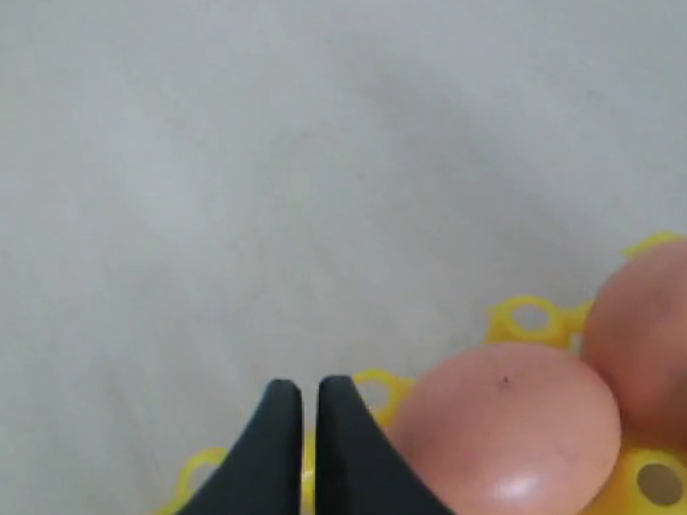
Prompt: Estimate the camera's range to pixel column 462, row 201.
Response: About 25.6 centimetres

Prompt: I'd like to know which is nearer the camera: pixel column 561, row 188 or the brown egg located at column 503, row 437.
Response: The brown egg located at column 503, row 437

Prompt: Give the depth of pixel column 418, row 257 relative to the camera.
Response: About 24.3 centimetres

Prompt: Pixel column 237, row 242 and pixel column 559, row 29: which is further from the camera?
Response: Pixel column 559, row 29

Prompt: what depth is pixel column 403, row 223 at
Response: About 25.3 centimetres

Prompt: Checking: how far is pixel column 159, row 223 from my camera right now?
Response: About 26.3 centimetres

